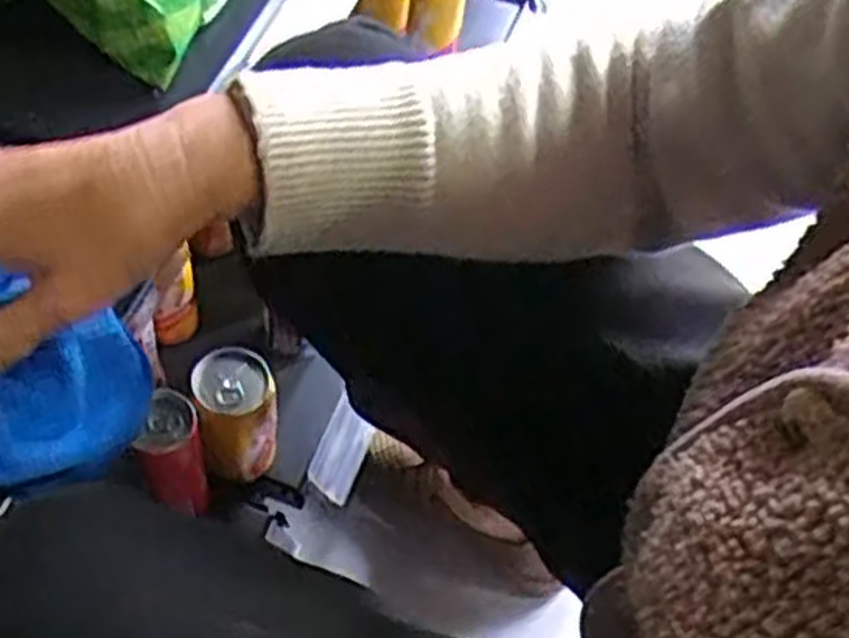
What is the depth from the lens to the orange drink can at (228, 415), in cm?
79.5
